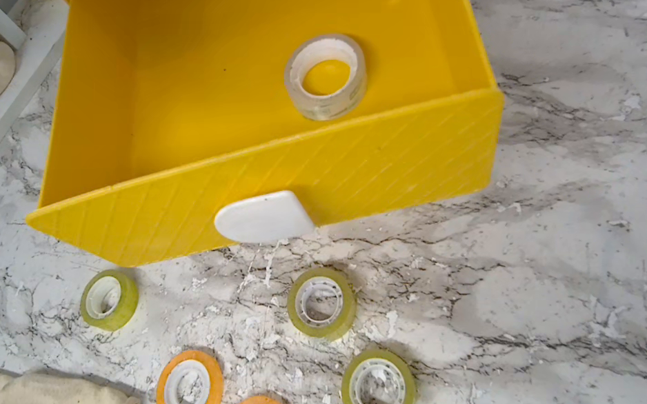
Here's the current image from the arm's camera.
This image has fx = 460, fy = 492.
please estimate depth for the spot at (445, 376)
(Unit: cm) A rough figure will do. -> 31
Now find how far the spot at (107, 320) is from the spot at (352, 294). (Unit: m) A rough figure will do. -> 0.21
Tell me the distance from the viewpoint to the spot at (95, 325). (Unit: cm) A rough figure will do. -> 38
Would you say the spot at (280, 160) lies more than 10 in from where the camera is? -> no
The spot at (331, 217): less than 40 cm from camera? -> yes
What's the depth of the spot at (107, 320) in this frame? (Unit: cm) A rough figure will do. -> 38
